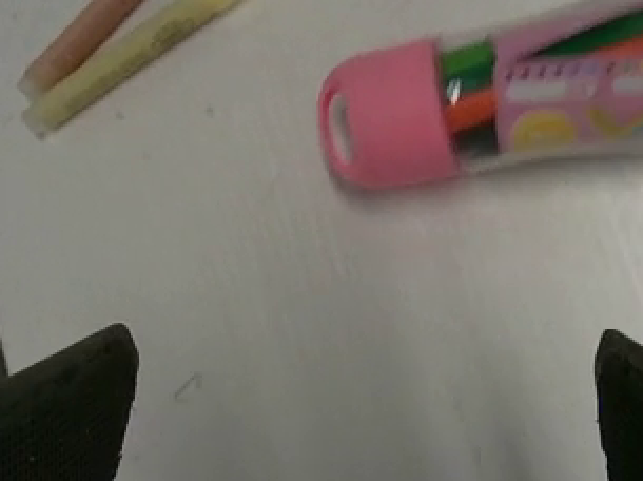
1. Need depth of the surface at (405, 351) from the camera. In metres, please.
0.269
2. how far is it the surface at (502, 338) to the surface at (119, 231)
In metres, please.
0.141
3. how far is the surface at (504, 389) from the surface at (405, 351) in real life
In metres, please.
0.034
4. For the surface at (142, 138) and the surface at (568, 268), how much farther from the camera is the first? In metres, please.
0.046
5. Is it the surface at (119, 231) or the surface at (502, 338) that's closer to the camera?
surface at (502, 338)
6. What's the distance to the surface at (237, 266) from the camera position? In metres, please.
0.288
